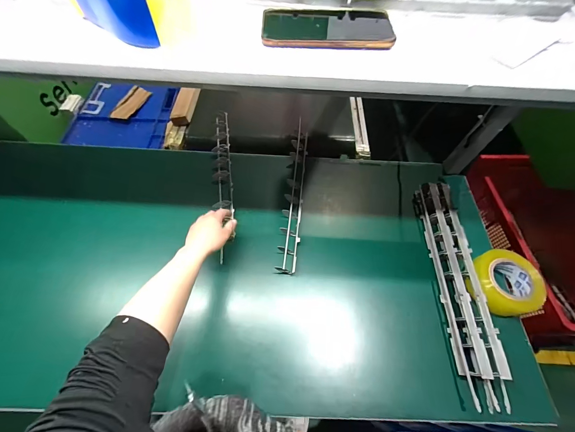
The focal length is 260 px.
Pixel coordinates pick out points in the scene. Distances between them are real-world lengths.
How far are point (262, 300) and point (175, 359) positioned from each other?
19.1cm

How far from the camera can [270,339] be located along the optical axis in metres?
0.530

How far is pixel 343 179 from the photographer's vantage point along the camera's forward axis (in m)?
0.707

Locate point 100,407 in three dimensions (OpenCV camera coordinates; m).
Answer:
(-0.177, 0.181, 0.245)

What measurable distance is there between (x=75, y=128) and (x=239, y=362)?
87.6 cm

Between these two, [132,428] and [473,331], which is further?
[473,331]

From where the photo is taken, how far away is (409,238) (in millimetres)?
617

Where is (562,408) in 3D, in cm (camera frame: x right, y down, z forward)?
(135.3, 94.5, 127.4)

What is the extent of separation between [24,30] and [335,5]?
427mm

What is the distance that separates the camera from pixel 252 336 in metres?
0.527

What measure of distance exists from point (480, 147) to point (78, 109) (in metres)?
1.245

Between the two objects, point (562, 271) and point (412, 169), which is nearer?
point (412, 169)

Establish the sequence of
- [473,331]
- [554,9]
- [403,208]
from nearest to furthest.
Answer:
1. [554,9]
2. [473,331]
3. [403,208]

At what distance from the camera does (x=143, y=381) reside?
11.17 inches

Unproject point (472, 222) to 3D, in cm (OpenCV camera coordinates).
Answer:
(47.9, 1.7, 66.9)

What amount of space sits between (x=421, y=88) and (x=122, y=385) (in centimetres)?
47.6

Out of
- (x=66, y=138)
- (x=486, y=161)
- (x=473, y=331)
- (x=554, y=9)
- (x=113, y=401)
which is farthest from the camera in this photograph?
(x=486, y=161)

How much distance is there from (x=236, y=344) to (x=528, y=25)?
2.203ft

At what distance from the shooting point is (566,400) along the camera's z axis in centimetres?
126.7

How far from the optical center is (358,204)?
2.207 feet

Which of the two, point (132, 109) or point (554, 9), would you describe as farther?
point (132, 109)

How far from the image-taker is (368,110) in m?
2.023

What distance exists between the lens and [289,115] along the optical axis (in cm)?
82.9
